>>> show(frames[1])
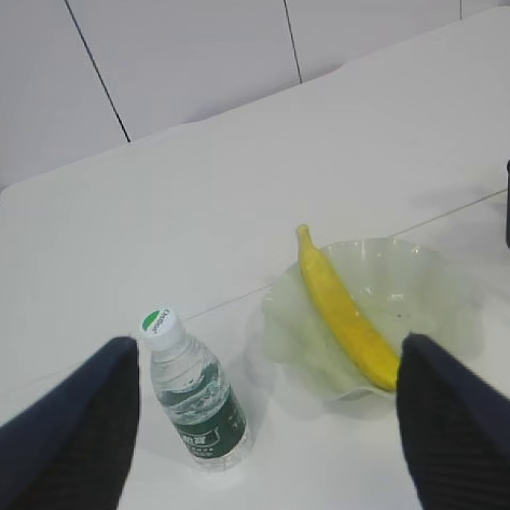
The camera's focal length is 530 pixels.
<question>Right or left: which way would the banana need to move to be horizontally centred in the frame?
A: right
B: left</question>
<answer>B</answer>
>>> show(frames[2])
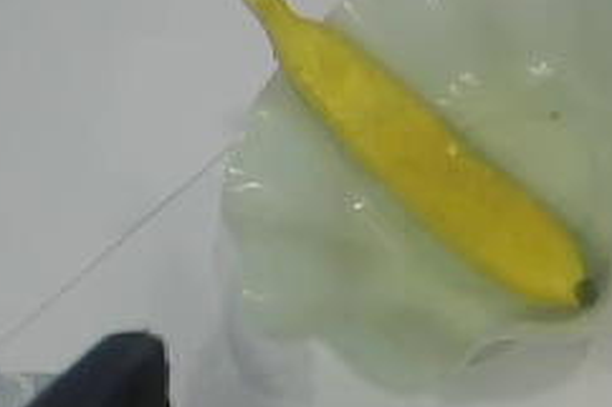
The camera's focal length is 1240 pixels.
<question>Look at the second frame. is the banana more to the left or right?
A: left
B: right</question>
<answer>B</answer>
